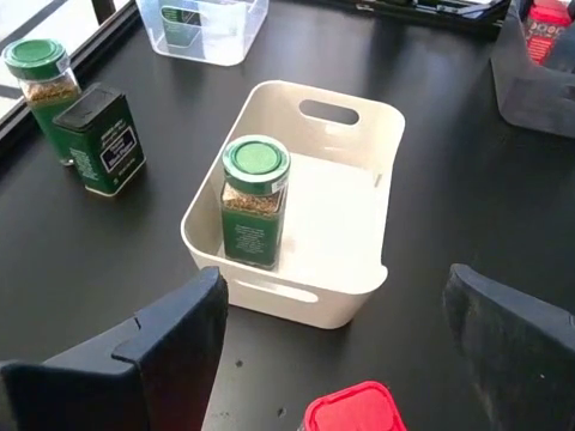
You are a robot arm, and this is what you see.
the jar @ (x=252, y=199) depth estimate - 10.1 in
the point at (x=144, y=224) depth from viewpoint - 14.1 in
the point at (x=440, y=42) distance from lens - 23.4 in
farther from viewpoint the point at (x=560, y=155) vs the point at (x=40, y=252) - the point at (x=560, y=155)
measured depth of the point at (x=121, y=17) - 21.5 in
